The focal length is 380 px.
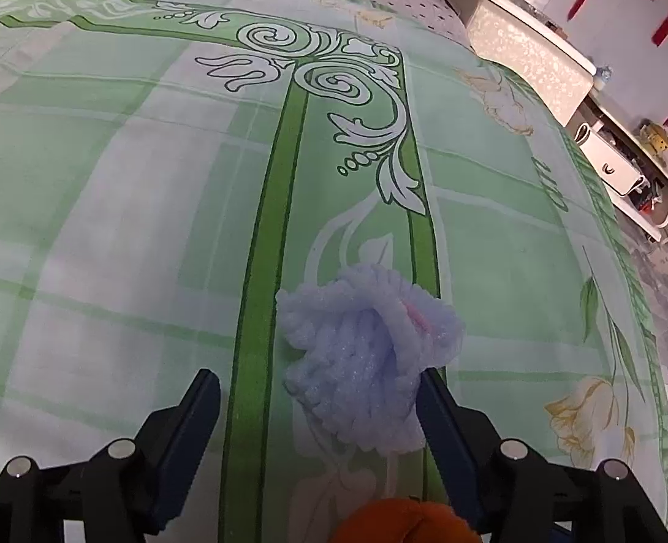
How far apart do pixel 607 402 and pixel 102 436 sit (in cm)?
27.2

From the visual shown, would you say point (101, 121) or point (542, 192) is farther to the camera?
point (542, 192)

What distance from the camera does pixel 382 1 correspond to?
713 mm

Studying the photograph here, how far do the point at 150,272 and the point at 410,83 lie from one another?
0.946 feet

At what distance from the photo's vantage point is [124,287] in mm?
141

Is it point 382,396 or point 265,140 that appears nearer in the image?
point 382,396

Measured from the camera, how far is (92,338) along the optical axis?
0.410 ft

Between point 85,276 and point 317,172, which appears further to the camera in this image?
point 317,172

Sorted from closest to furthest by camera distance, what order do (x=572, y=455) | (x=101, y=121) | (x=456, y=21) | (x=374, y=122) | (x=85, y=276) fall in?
1. (x=85, y=276)
2. (x=572, y=455)
3. (x=101, y=121)
4. (x=374, y=122)
5. (x=456, y=21)

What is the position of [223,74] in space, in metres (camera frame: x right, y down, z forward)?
(-0.081, -0.148, 0.246)

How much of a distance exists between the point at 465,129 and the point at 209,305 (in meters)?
0.261

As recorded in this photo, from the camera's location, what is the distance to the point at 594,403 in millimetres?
181

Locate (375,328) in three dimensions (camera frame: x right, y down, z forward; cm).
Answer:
(1.6, 2.2, 14.2)

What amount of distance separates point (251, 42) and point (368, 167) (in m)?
0.175

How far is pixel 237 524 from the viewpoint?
4.38 inches

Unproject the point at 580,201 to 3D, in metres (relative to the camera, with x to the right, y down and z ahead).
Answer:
(0.239, -0.068, 0.304)

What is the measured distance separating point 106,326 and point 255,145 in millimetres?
135

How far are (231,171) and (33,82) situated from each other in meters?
0.180

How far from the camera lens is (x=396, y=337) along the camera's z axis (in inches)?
5.28

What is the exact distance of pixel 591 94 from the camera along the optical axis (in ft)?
4.700

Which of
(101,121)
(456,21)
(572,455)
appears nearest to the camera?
(572,455)

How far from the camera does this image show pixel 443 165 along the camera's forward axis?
25.9 cm

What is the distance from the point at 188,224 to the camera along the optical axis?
16.9 centimetres
